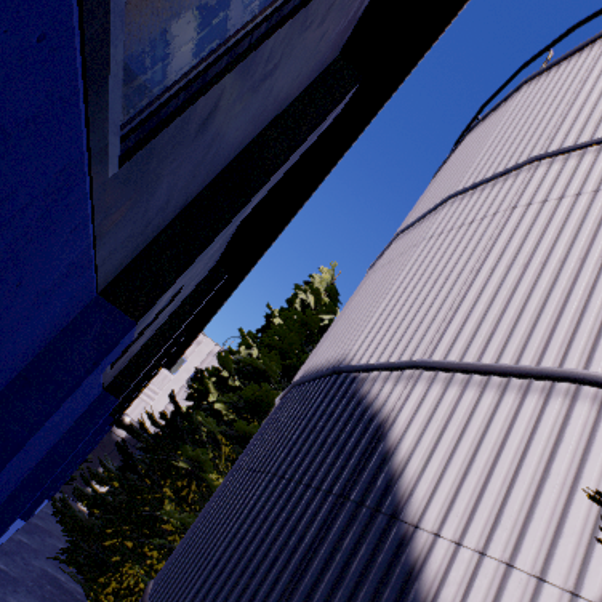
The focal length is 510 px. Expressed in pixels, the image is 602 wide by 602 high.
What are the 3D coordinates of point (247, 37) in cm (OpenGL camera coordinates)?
(-38, 202, -411)

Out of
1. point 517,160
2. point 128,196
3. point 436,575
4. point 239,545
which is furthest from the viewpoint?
point 517,160

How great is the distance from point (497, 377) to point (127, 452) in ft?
52.0

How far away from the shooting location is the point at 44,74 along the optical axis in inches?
87.2

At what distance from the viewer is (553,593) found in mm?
2564

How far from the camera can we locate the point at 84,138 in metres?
2.92

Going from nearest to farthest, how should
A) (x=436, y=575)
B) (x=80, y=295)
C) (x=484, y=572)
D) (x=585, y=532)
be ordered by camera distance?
(x=585, y=532), (x=484, y=572), (x=436, y=575), (x=80, y=295)

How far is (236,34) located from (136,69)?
3.86ft

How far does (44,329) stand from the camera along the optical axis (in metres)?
5.02

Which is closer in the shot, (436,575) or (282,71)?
(436,575)

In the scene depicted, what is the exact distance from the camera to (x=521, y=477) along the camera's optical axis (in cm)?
311

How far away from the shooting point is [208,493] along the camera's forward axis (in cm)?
1787

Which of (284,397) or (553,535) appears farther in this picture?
(284,397)

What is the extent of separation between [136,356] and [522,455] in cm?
1370

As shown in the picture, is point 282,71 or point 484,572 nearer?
point 484,572

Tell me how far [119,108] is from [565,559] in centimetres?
350

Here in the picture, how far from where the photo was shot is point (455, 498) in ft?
11.0

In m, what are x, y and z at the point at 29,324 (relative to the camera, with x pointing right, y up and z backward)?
(-2.18, -0.20, -4.53)

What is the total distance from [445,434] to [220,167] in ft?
14.1

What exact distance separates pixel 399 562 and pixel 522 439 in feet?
3.83

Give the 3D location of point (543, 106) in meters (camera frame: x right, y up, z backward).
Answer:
(3.45, 2.74, -6.93)

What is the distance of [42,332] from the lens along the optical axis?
16.6 feet

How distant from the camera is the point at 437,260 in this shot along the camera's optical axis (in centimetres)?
596
